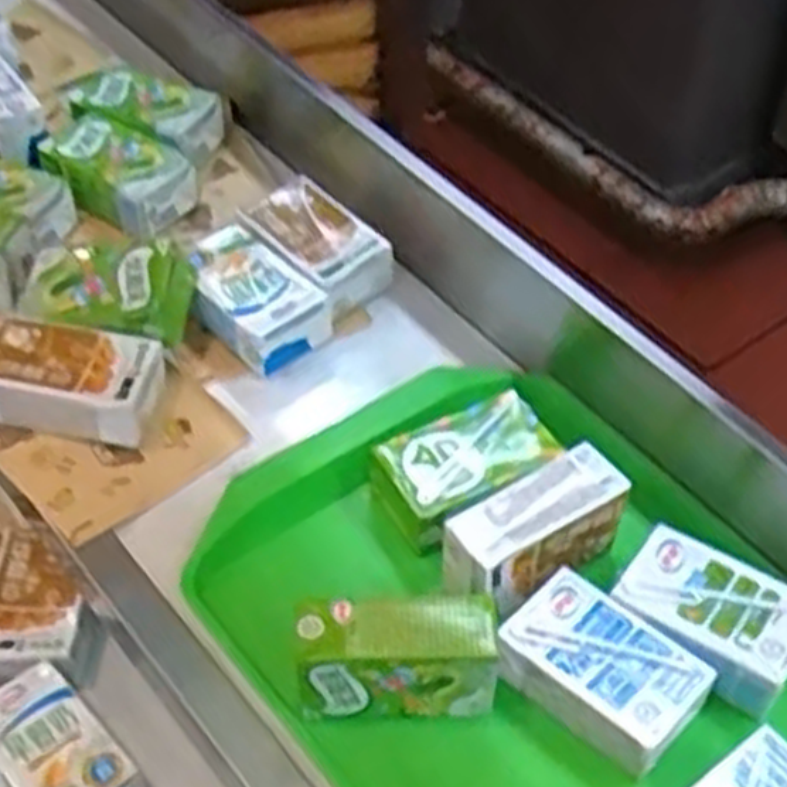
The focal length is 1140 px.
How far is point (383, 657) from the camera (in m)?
0.598
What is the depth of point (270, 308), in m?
0.792
